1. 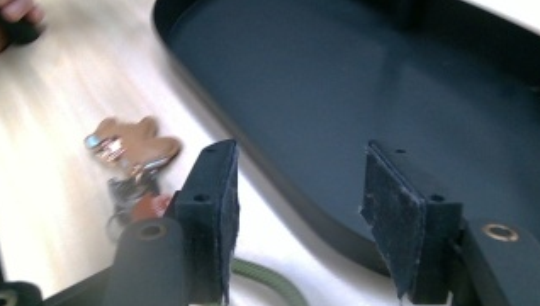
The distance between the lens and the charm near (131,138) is 22cm.
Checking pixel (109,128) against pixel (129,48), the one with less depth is pixel (109,128).
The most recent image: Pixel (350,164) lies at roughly 19cm from the camera.
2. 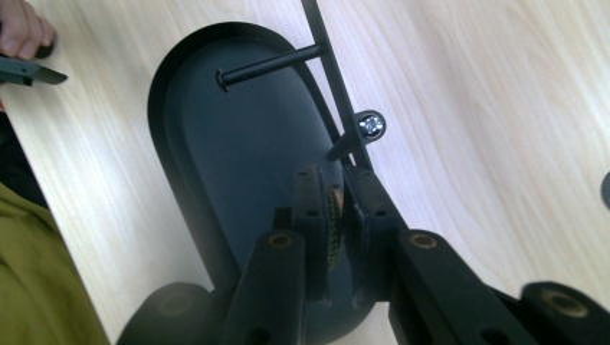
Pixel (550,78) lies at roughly 29cm from the camera.
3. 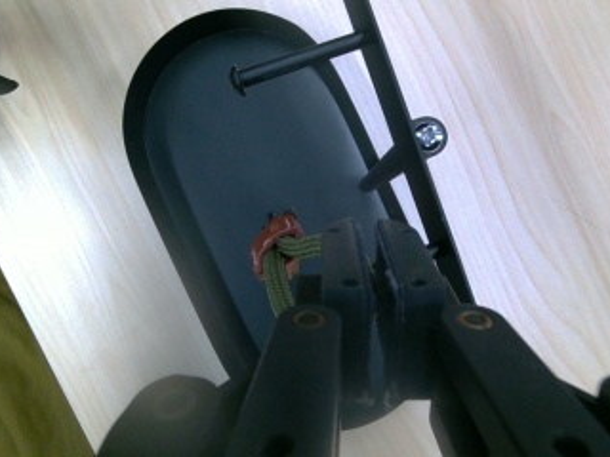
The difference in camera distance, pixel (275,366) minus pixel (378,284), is -3cm.
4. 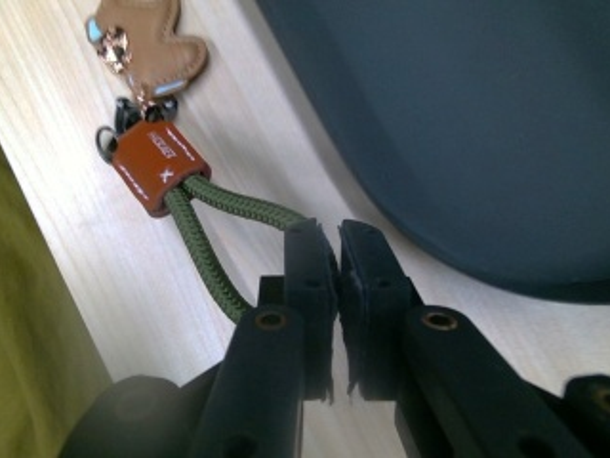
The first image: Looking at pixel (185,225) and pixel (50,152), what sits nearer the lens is pixel (185,225).
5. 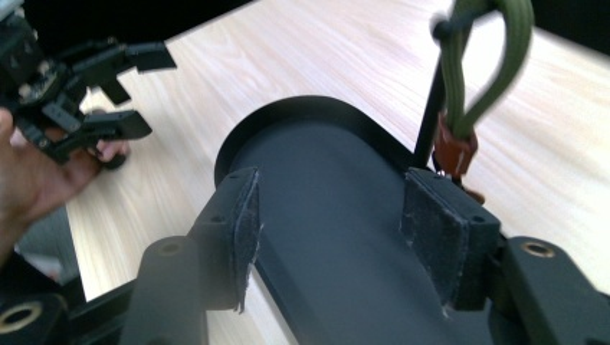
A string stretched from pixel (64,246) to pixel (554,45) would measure 135cm.
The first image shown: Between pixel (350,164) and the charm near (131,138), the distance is 13cm.
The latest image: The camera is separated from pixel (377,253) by 25cm.
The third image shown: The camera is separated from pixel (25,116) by 31cm.
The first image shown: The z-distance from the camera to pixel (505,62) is 21cm.
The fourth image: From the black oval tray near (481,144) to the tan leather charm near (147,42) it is 13cm.
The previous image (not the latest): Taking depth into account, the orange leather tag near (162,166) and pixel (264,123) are 4cm apart.
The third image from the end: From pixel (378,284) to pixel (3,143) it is 33cm.
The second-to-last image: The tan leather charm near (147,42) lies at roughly 16cm from the camera.
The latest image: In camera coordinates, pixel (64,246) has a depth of 104cm.
